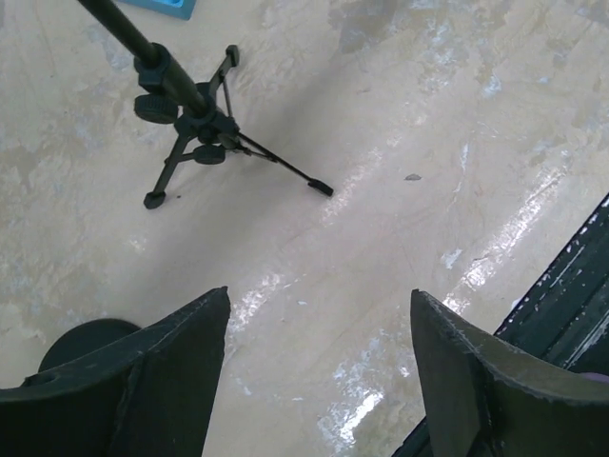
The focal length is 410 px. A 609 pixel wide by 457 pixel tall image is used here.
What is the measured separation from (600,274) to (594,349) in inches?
2.53

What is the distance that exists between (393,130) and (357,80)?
58 millimetres

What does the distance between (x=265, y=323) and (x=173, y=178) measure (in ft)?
0.51

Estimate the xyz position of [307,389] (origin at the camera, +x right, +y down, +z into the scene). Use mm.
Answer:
(4, 139, 352)

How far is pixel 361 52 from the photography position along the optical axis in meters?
0.37

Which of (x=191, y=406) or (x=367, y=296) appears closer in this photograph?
(x=191, y=406)

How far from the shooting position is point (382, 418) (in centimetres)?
34.3

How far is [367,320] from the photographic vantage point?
1.154ft

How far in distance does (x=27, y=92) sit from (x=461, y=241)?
42.5cm

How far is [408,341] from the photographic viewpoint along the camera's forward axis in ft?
1.14

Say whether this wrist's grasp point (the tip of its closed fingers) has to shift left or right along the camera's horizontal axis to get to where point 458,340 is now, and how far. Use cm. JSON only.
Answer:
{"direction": "right", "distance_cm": 3.1}

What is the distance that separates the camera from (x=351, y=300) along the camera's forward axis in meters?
0.35

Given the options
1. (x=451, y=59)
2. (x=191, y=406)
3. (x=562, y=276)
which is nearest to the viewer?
(x=191, y=406)

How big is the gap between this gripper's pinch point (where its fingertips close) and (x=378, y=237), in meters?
0.22

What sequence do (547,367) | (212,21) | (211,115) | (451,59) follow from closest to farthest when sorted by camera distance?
(547,367), (211,115), (451,59), (212,21)

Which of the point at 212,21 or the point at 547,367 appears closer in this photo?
the point at 547,367

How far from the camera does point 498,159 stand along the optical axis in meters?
0.35

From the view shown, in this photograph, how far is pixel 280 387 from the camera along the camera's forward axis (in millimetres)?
355

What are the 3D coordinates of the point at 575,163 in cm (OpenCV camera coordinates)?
(24.2, -5.9, 34.3)

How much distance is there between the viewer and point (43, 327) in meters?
0.38

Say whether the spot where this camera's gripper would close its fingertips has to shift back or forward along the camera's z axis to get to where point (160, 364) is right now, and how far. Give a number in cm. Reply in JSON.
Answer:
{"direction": "back", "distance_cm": 5.6}

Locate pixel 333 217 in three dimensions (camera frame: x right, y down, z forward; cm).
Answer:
(2.7, -1.0, 36.3)

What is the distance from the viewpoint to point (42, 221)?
15.46 inches

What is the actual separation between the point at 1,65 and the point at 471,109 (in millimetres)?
442

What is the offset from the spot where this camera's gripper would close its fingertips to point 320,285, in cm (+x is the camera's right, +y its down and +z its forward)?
(0.9, 2.4, 21.1)

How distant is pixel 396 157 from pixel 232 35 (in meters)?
0.19

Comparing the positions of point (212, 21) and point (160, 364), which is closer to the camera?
point (160, 364)
